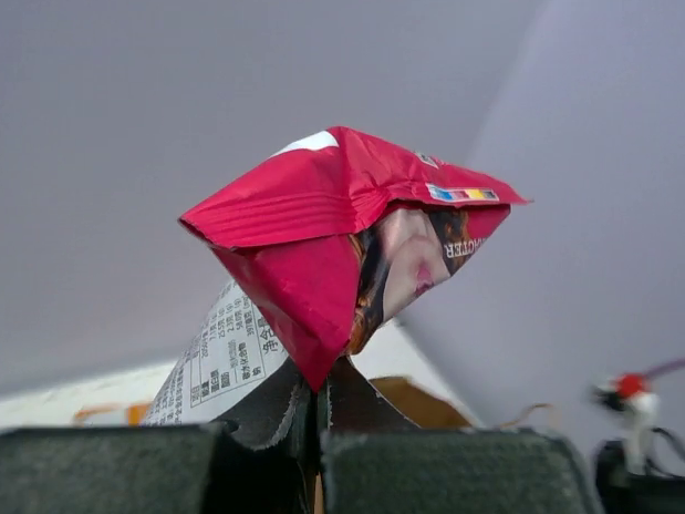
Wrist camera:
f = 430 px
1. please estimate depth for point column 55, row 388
65.7 centimetres.
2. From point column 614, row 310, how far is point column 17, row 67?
83.1 centimetres.
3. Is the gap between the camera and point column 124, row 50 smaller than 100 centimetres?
Yes.
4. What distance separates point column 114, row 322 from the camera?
64.1 centimetres.
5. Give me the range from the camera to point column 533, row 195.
76.0 centimetres.
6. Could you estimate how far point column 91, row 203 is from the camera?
51.5 centimetres.
